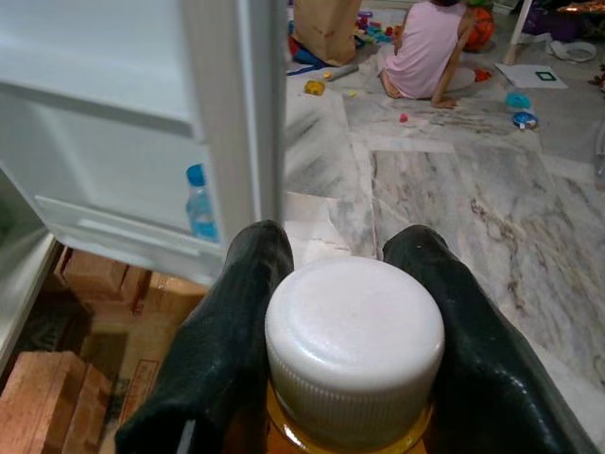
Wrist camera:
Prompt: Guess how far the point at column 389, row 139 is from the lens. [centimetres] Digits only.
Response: 137.7

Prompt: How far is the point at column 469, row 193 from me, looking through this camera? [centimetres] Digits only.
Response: 122.8

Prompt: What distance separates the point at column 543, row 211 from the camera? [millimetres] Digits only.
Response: 1202

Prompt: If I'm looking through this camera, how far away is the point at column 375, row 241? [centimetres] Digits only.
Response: 107.6

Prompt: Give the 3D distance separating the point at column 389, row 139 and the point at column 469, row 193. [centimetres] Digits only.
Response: 33.6

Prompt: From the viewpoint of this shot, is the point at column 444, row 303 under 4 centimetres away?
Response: No.

